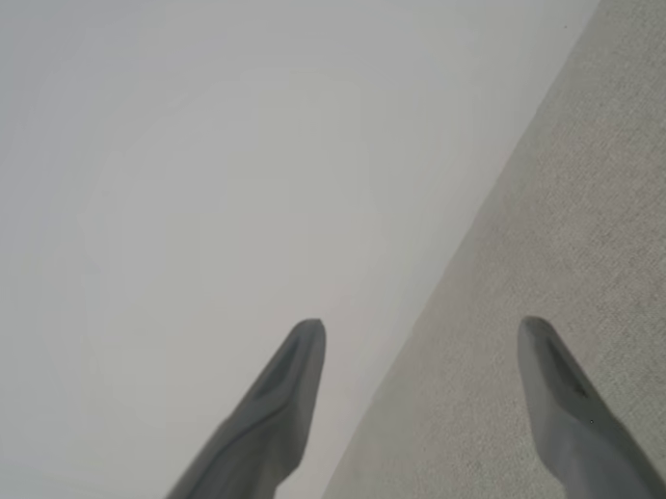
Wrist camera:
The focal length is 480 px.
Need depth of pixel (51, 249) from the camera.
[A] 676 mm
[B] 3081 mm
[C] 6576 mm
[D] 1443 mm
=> A
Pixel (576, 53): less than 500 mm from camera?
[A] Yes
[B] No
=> A
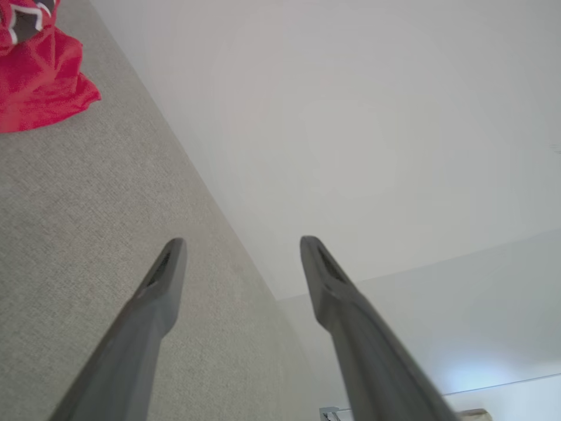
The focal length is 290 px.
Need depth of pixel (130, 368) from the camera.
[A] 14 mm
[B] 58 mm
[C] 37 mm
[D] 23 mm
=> B
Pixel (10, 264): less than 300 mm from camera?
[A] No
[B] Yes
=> B
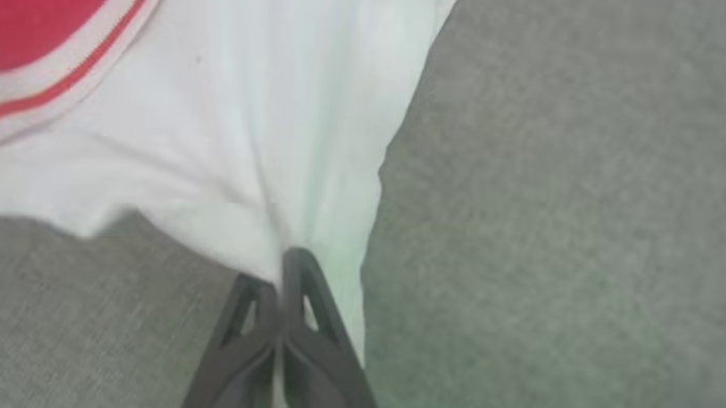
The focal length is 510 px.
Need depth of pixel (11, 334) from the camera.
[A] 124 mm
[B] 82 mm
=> A
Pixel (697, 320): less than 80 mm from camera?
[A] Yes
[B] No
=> B
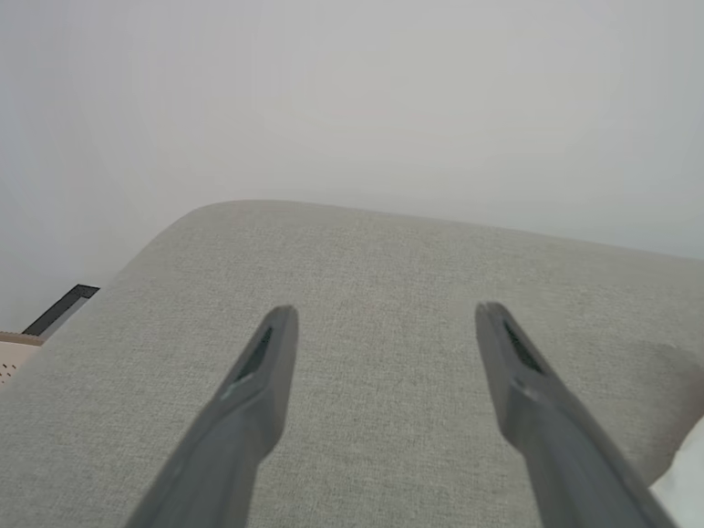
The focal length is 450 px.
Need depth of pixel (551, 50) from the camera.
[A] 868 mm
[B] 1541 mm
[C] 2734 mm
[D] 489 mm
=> D
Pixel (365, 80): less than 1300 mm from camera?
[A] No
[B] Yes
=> B
